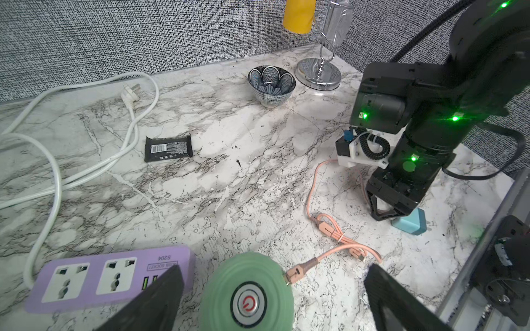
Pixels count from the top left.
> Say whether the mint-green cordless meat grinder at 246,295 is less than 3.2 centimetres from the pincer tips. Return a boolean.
False
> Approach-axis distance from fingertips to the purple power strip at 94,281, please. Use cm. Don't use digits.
Seven centimetres.
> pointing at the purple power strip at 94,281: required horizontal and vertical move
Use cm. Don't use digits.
Nineteen centimetres left, eleven centimetres down.
